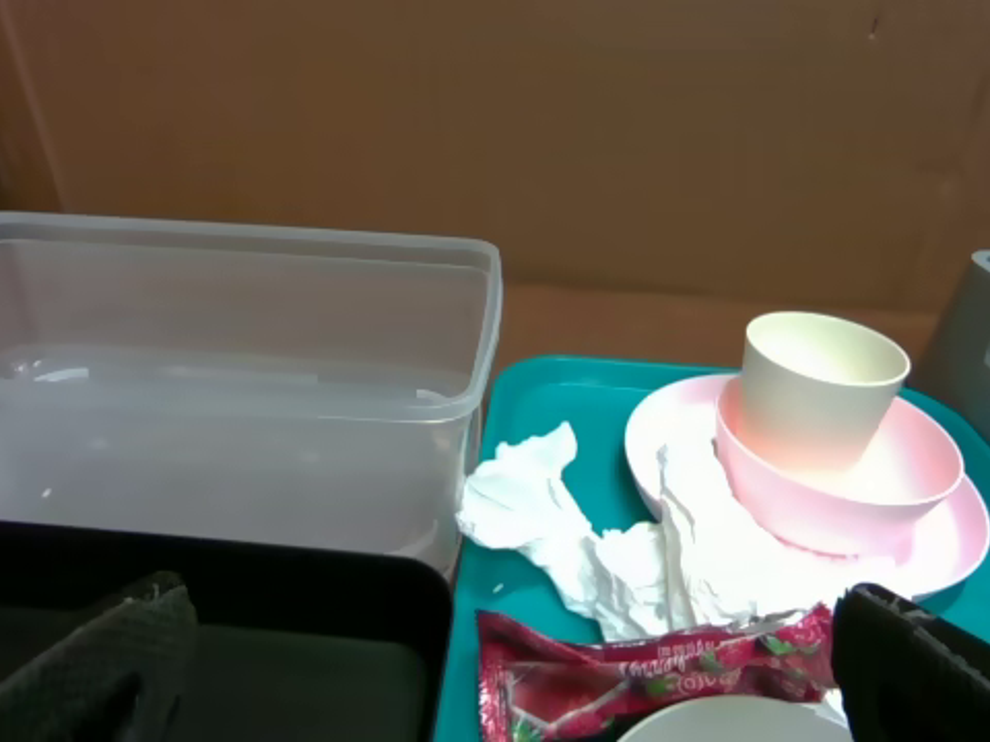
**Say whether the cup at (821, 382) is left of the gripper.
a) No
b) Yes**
a)

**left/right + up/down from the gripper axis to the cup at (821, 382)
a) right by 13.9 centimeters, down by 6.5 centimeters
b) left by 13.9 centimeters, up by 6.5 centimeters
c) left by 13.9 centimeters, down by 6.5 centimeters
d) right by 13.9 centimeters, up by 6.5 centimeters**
a)

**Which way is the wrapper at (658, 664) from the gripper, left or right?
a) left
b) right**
b)

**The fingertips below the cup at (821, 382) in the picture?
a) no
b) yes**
b)

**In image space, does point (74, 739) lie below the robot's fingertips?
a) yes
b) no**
a)

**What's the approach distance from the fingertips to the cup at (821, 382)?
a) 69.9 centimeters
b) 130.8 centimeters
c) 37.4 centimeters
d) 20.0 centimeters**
d)

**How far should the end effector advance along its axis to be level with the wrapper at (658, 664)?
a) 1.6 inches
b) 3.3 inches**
b)

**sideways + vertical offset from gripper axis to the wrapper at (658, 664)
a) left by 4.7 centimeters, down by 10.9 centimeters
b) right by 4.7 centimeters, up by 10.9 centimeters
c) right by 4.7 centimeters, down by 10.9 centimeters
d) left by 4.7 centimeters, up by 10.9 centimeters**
c)

